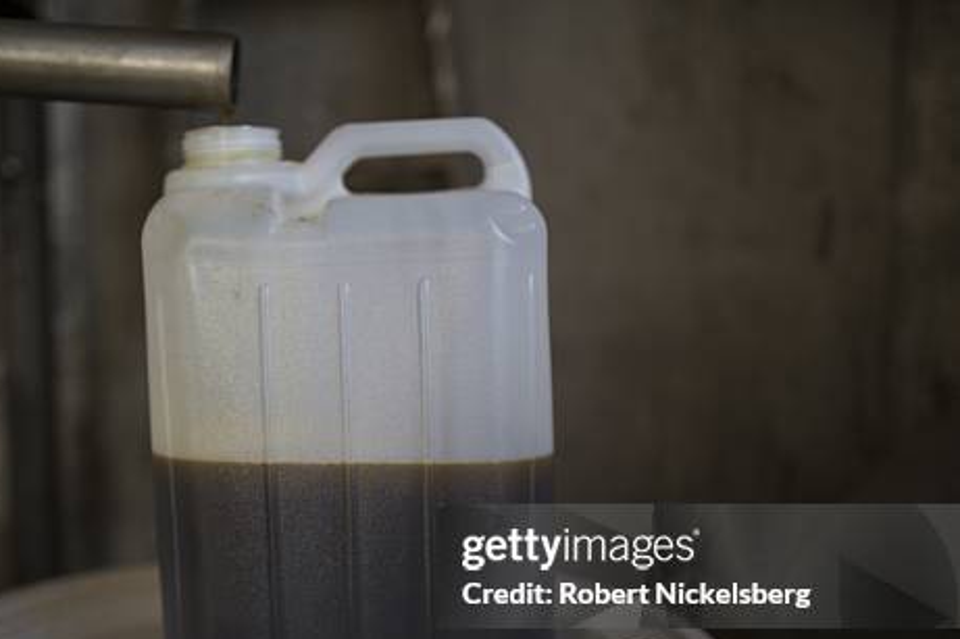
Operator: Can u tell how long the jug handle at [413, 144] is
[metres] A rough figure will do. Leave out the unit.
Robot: 0.13
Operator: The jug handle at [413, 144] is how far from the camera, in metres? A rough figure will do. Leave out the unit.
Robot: 1.15
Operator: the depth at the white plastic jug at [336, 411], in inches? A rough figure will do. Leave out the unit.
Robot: 44
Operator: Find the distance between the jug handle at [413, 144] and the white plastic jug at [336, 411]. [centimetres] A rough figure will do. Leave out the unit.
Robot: 17
